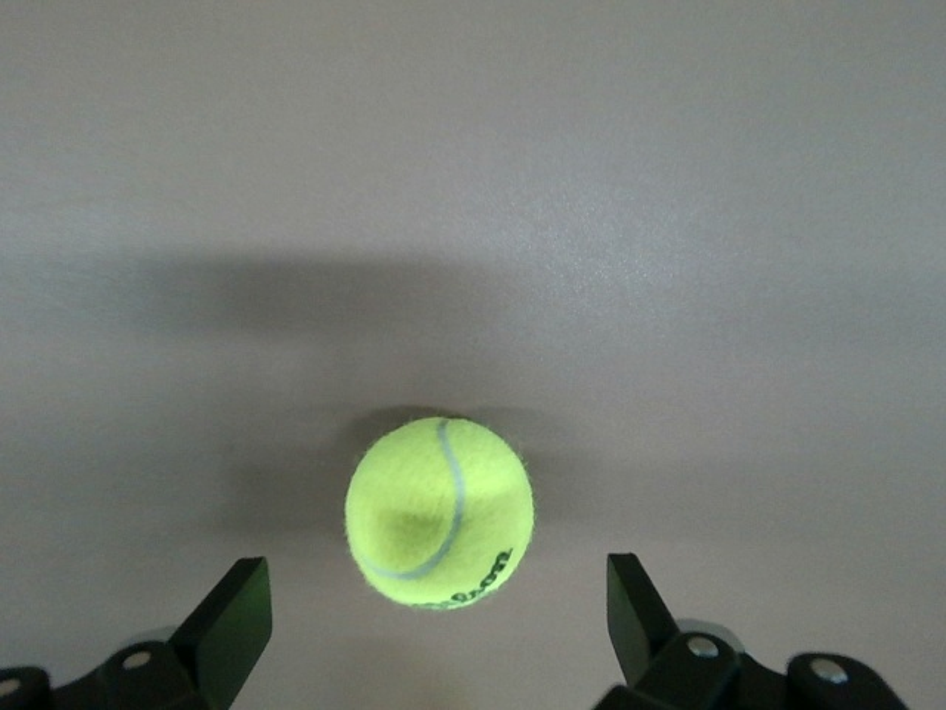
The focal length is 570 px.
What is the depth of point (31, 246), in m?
0.220
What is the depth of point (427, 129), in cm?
22.1
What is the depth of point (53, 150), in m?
0.216
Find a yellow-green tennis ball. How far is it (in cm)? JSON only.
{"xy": [438, 503], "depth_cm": 18.8}
